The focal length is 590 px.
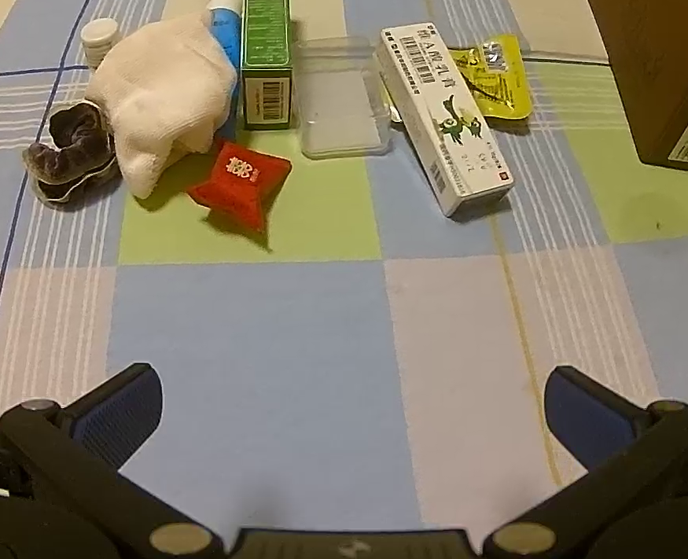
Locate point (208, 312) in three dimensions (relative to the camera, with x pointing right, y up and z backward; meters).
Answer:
(-0.071, -0.018, -0.303)

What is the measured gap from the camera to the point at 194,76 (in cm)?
30.7

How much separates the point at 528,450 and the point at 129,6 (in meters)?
0.433

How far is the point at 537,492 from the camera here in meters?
0.266

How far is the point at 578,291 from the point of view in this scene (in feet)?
1.062

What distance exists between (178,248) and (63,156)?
0.086 metres

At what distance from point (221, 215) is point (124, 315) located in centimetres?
8.0

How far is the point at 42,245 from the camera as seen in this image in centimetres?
31.4

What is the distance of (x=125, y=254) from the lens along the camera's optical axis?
31.5 centimetres

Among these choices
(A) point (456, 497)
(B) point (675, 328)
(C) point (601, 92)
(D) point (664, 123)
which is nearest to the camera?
(A) point (456, 497)

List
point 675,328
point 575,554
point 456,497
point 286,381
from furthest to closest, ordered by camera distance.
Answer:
point 675,328 → point 286,381 → point 456,497 → point 575,554

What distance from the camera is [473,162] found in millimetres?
328

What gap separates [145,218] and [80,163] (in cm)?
5.0

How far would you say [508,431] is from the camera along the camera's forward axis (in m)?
0.282

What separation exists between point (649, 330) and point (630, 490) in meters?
0.281

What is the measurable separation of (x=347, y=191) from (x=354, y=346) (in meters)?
0.099

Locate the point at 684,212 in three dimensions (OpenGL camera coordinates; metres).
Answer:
(0.237, 0.042, -0.358)

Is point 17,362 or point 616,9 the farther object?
point 616,9

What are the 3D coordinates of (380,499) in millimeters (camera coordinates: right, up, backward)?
(17, -104, -262)

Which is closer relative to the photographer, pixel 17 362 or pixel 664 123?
pixel 17 362

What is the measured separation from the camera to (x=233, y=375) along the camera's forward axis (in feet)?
0.943

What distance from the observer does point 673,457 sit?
2.98 inches

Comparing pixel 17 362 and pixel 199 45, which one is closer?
pixel 17 362
